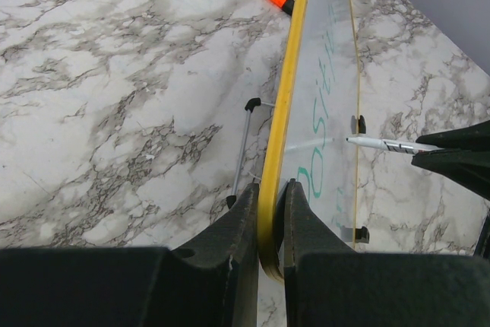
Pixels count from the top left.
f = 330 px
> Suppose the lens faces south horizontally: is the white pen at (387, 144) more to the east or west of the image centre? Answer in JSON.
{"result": "west"}
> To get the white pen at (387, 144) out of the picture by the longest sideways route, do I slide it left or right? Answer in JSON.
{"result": "left"}
